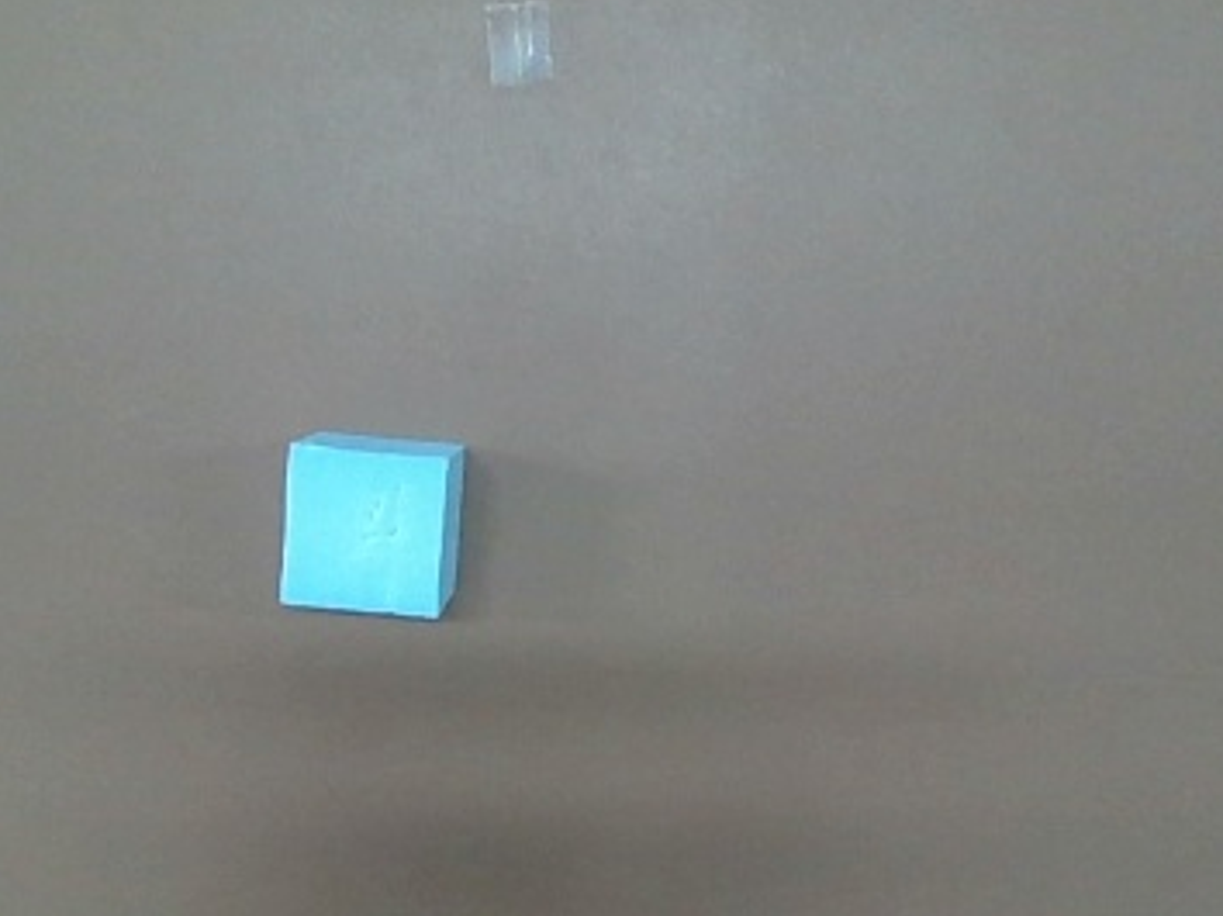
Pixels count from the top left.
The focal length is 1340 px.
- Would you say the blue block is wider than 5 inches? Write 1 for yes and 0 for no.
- 0
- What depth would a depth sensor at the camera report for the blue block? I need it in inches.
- It's 19.6 inches away.
